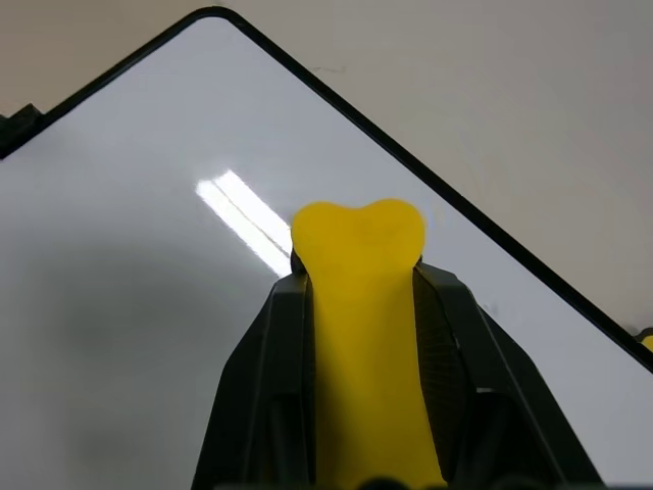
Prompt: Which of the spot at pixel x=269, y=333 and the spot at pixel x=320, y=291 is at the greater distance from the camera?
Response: spot at pixel x=320, y=291

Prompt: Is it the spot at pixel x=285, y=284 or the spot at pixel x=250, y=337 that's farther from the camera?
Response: spot at pixel x=285, y=284

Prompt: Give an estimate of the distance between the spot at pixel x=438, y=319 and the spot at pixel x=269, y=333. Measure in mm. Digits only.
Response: 32

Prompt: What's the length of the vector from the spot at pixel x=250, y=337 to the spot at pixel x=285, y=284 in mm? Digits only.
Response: 23

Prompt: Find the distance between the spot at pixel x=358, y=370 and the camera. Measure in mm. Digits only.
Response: 88

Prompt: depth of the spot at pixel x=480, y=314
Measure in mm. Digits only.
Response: 74

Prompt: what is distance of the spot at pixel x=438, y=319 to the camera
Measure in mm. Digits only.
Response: 76

